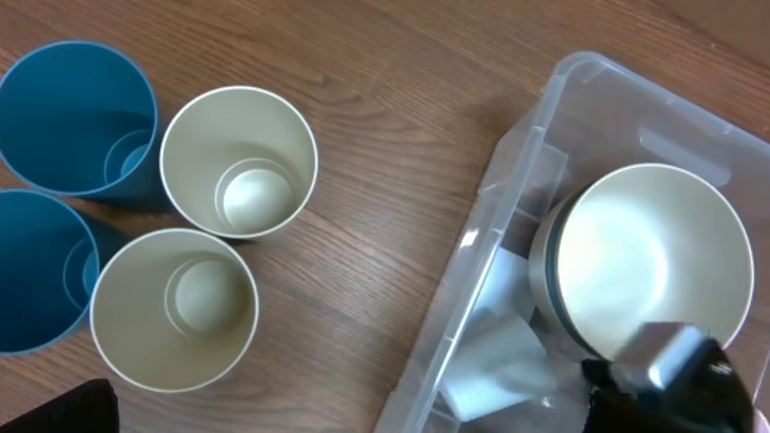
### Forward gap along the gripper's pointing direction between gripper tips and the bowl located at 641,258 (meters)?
0.325

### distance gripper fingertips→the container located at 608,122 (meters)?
0.401

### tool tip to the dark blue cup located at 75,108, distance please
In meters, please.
0.330

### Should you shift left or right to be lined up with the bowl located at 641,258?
right

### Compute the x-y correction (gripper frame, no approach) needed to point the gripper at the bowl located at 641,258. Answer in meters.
right by 0.270; down by 0.146

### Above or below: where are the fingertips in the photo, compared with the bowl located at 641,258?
below

